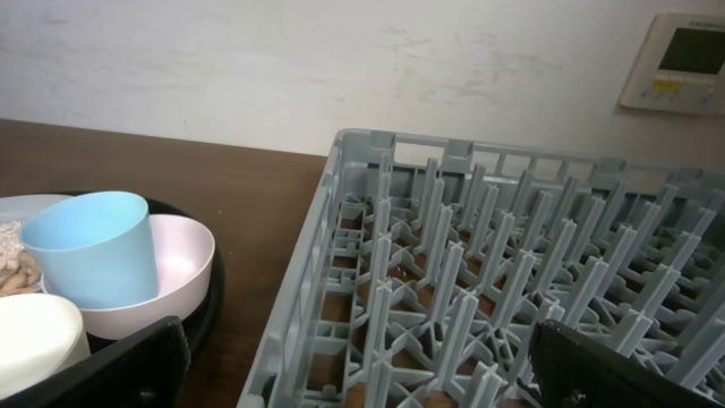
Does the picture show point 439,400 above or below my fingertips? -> below
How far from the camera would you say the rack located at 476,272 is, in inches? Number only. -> 14.8
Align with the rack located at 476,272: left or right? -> right
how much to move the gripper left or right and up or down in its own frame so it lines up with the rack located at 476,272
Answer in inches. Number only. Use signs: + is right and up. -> (4.7, -5.9)
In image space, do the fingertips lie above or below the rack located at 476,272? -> below
